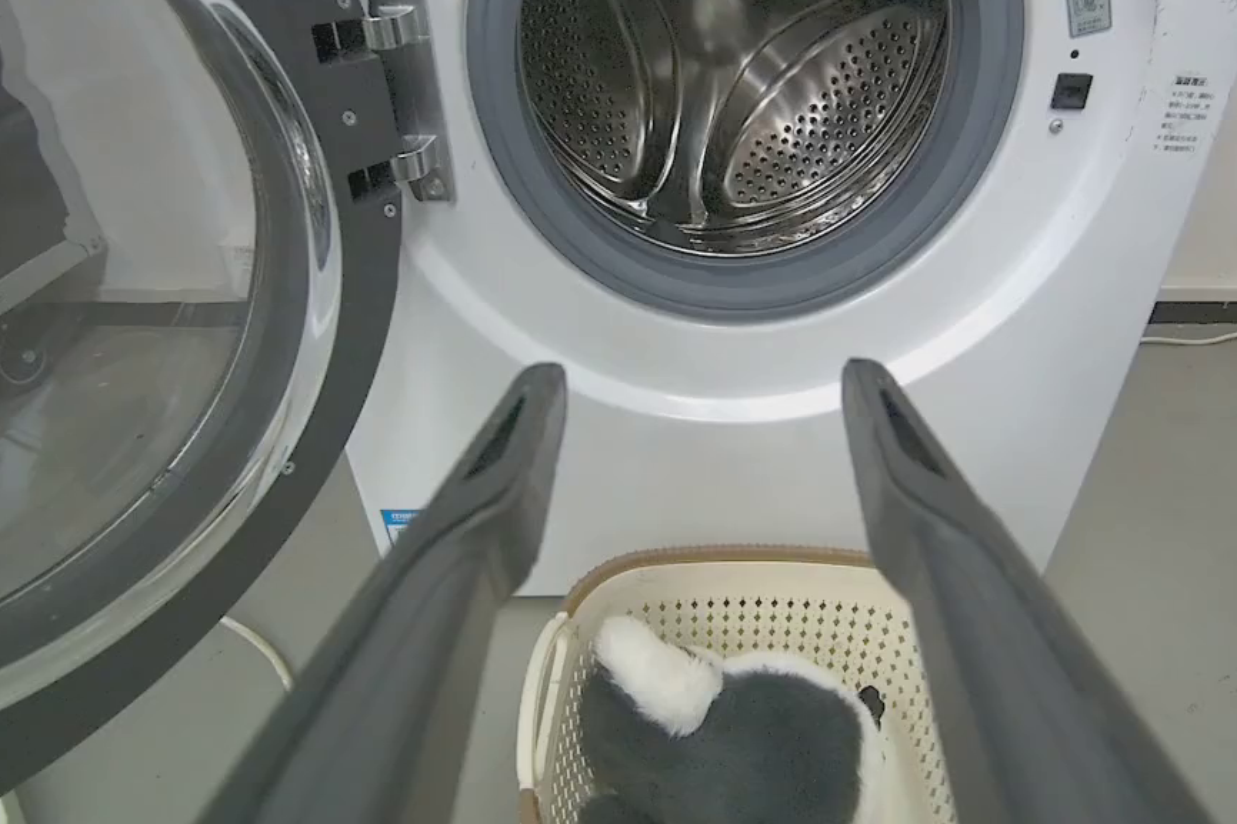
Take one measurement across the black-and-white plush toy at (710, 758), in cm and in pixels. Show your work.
True size ≈ 21.1 cm
Endpoints: (580, 729), (884, 799)
Size in pixels = √((884 − 580)² + (799 − 729)²) = 312 px
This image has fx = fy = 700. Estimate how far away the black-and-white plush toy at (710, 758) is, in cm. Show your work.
Depth = focal length × true size / size in pixels = 700 × 21.1 / 312 = 47.3 cm
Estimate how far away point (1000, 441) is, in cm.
56.5
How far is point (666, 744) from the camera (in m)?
0.460
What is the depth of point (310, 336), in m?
0.306
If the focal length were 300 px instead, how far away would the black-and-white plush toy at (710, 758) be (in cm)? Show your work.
Depth = focal length × true size / size in pixels = 300 × 21.1 / 312 = 20.3 cm
